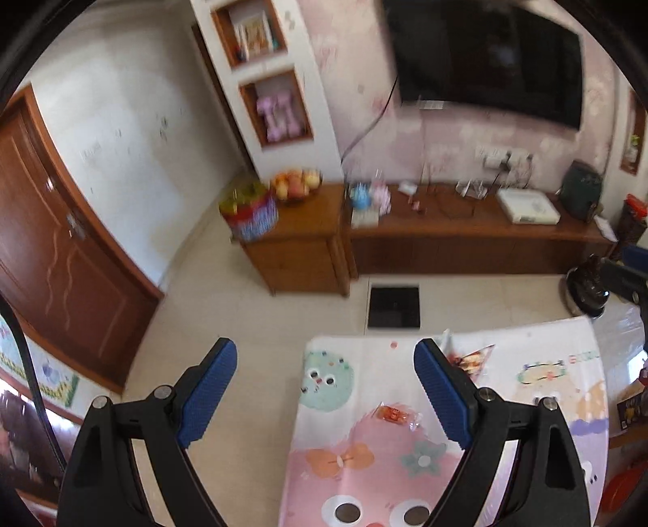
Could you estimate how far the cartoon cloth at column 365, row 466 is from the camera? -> 30.7 cm
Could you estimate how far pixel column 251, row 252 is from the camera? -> 114.1 cm
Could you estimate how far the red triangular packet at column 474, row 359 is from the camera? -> 31.6 cm
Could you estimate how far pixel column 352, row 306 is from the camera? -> 127.8 cm
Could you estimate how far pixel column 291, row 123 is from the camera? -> 106.0 cm
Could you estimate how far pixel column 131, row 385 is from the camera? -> 123.7 cm
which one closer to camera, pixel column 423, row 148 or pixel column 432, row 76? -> pixel column 432, row 76
